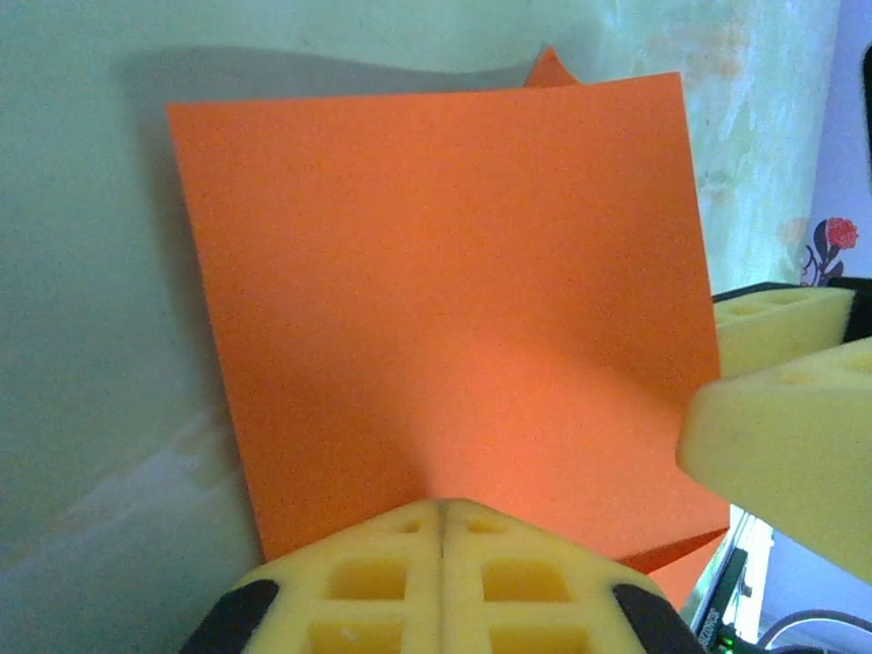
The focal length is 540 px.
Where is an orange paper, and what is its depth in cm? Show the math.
Location: (436, 300)
Endpoints: (435, 94), (459, 495)
Size in pixels = √((459 - 435)² + (495 - 94)²) = 402 px
Actual size ≈ 6.2 cm
Depth = focal length × actual size / size in pixels = 540 × 6.2 / 402 = 8.3 cm
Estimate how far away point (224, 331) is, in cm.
6.1
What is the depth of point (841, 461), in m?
0.075
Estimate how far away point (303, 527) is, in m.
0.073
